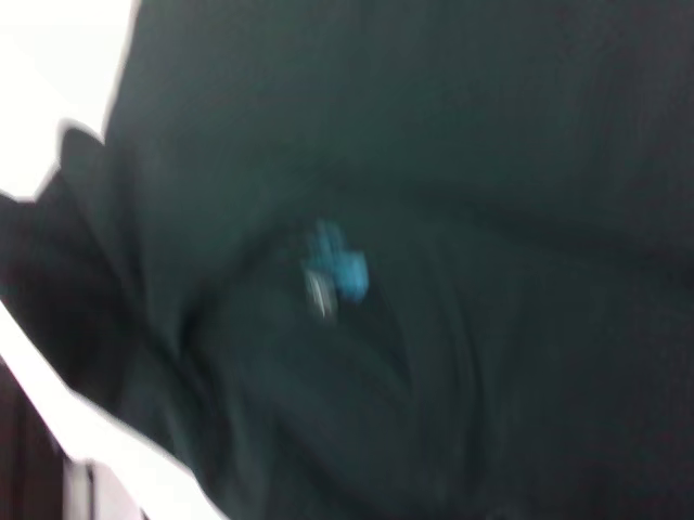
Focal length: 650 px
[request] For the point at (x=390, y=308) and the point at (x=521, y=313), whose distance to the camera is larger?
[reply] The point at (x=390, y=308).
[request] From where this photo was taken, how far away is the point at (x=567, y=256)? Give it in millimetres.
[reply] 254 millimetres.
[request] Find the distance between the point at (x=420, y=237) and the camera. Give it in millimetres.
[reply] 300 millimetres.
